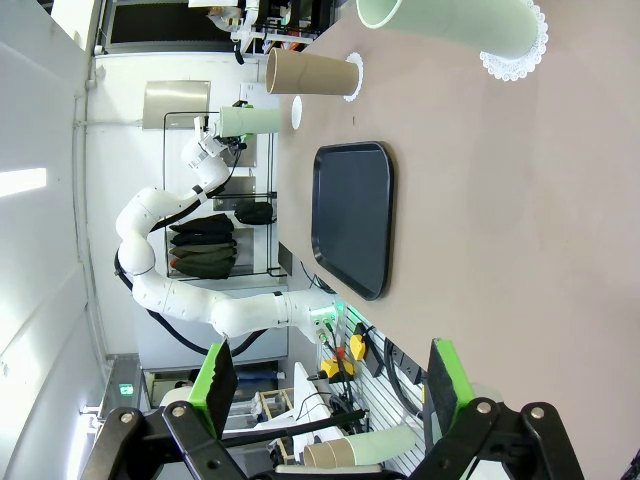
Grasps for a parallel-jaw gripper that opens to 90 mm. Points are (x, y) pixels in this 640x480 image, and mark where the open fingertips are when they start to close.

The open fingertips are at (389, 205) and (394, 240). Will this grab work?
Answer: No

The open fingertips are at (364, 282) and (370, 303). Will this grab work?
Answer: No

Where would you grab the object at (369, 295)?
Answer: [[366, 303], [368, 282]]

